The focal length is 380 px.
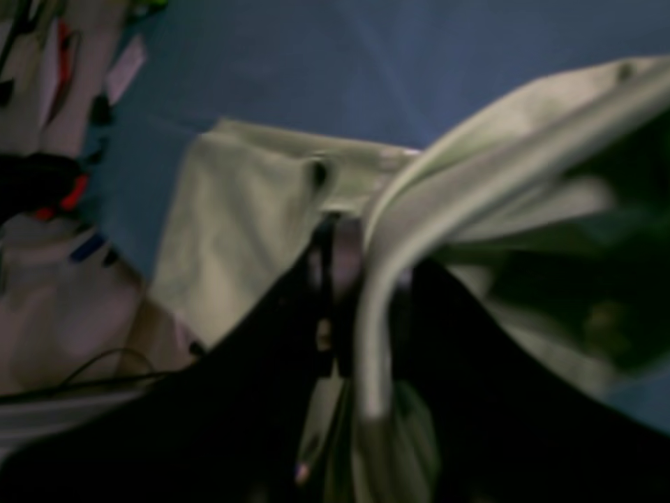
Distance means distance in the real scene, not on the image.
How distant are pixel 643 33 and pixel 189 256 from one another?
12.72 inches

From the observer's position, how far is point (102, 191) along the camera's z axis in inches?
20.44

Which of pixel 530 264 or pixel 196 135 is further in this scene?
pixel 196 135

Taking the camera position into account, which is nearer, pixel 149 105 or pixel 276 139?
pixel 276 139

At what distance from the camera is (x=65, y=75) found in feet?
2.203

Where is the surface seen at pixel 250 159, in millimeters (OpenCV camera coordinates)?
(-62, -69, 295)

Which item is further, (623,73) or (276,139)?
(276,139)

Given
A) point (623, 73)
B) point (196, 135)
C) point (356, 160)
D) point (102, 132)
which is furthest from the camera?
point (102, 132)

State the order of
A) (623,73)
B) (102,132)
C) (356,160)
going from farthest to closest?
(102,132), (356,160), (623,73)

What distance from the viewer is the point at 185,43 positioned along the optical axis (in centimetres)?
42.8

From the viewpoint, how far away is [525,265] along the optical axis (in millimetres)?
151

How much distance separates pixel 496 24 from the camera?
0.192 meters

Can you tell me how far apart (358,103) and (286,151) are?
6.1cm

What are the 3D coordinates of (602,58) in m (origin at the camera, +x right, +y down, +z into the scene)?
(0.118, -0.085, 0.157)

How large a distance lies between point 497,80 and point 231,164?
0.205 meters

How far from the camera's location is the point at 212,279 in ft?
1.005

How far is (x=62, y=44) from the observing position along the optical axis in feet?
2.291

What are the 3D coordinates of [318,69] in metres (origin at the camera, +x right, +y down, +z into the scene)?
(-0.011, -0.132, 0.279)

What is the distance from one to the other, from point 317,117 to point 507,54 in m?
0.131

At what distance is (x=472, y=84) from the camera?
0.645 ft

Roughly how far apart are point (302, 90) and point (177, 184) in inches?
6.65

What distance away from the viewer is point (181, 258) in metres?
0.337

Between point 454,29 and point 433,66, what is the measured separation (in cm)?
2.2
